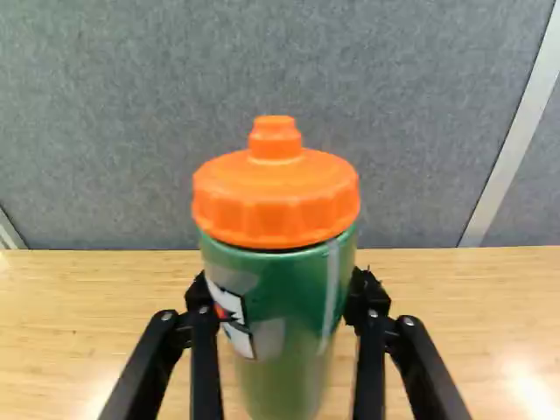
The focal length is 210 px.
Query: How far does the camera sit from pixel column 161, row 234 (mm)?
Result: 370 mm.
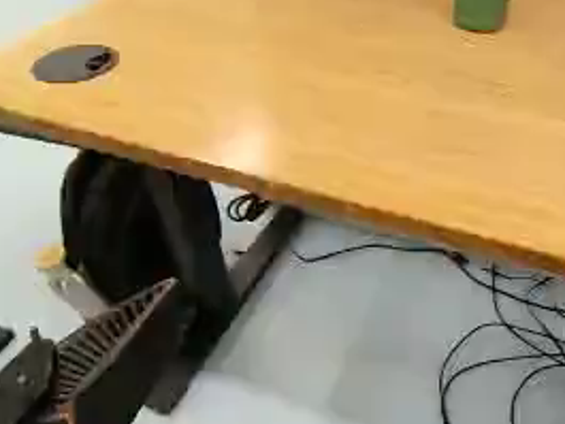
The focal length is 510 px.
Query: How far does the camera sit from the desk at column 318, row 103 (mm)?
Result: 542 mm.
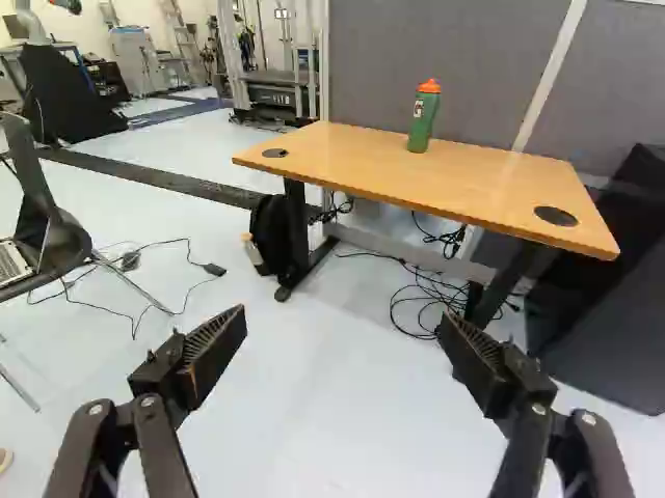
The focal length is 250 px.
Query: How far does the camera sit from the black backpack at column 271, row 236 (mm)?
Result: 1201 mm.
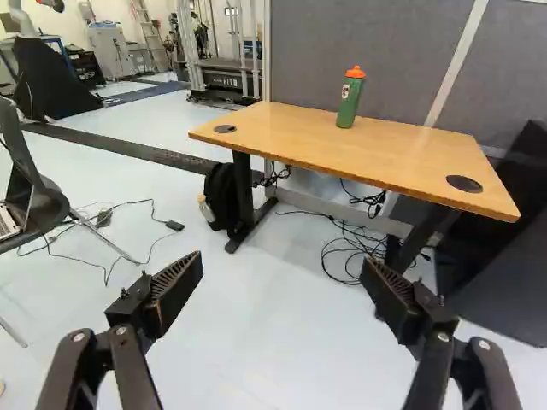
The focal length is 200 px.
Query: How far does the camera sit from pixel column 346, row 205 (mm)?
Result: 1363 mm.
